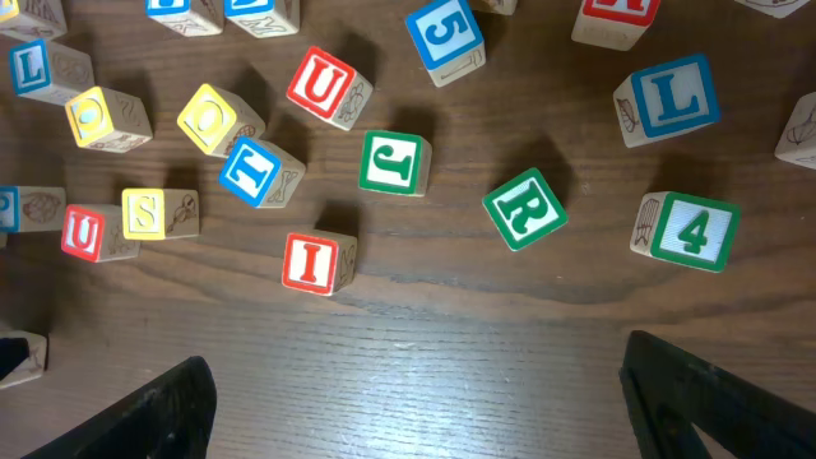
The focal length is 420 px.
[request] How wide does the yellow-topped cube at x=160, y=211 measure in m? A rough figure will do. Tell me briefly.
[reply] Roughly 0.03 meters.
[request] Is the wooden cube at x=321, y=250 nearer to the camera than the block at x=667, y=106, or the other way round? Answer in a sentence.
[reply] Pretty sure it's the block.
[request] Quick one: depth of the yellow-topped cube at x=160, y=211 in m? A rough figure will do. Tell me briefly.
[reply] Depth: 0.24 meters.
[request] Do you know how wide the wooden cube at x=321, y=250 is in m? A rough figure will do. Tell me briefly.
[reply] 0.04 meters
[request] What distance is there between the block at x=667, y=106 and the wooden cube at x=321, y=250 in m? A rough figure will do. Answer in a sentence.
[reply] The distance is about 0.17 meters.
